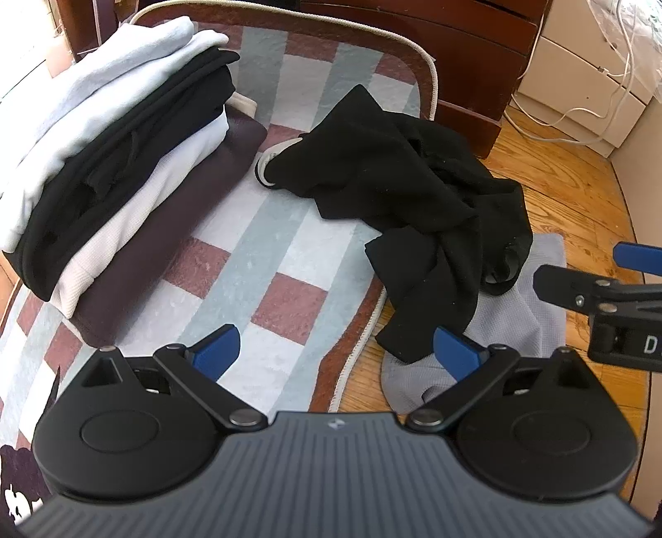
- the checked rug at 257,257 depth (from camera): 37.5 centimeters.
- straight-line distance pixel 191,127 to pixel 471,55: 42.6 centimeters.
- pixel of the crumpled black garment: 397,185
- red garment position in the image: Red garment not visible.
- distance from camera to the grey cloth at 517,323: 34.7 centimeters.
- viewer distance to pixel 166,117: 25.4 centimeters.
